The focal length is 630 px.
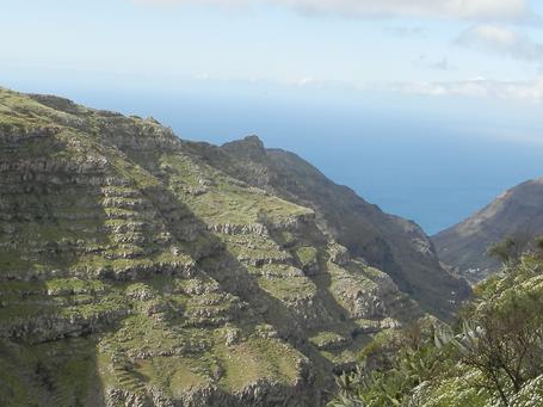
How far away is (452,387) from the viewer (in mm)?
20661

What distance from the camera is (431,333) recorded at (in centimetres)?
3523

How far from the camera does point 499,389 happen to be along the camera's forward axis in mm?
16311

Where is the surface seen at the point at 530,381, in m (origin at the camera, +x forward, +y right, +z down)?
(15.27, 6.77, 4.65)

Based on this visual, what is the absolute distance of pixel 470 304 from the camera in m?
33.7

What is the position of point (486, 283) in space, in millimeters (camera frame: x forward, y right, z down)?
(37833, 13643, 5071)

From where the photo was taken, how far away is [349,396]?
31.5 m

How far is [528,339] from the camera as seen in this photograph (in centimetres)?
1711

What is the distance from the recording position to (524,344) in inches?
657

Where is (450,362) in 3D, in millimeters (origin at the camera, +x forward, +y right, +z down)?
(25883, 7767, 6872)

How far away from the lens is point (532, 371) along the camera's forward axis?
16234mm

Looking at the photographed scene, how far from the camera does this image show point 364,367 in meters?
39.0
